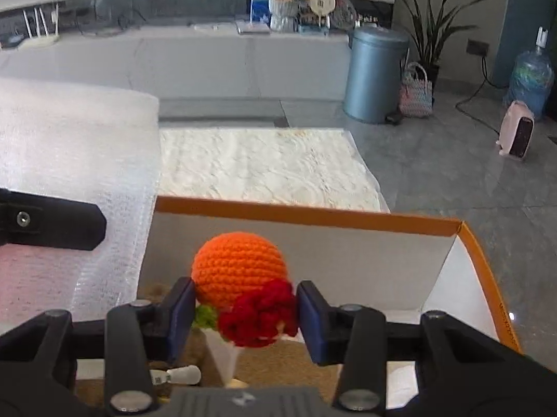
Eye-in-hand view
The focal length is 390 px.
<question>width check, the red bloom vs 0.4 in: is it wider
Format: JSON</question>
<answer>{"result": true}</answer>
<question>Point to the open orange-rimmed cardboard box, then give the depth in inches. Format: JSON</question>
<answer>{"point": [305, 212], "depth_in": 10.6}</answer>
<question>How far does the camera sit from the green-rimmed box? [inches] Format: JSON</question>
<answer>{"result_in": null}</answer>
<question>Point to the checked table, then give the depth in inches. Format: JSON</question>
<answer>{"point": null, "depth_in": null}</answer>
<question>Locate the orange ball with one point. Format: JSON</question>
<answer>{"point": [240, 267]}</answer>
